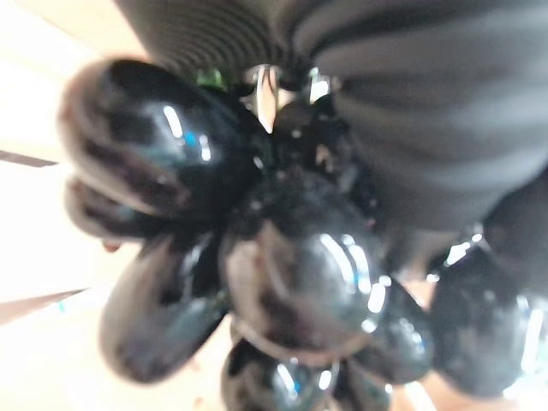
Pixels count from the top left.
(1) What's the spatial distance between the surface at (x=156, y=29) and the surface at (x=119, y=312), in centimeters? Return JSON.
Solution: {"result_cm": 7.6}
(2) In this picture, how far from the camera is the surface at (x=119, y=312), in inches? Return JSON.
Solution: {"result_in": 2.7}
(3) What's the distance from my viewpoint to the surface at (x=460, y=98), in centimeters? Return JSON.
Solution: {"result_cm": 4.7}
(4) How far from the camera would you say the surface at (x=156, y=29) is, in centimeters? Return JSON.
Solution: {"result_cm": 7.3}
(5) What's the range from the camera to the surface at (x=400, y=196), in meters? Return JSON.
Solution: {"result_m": 0.064}
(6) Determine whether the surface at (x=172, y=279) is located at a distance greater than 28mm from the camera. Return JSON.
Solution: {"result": true}
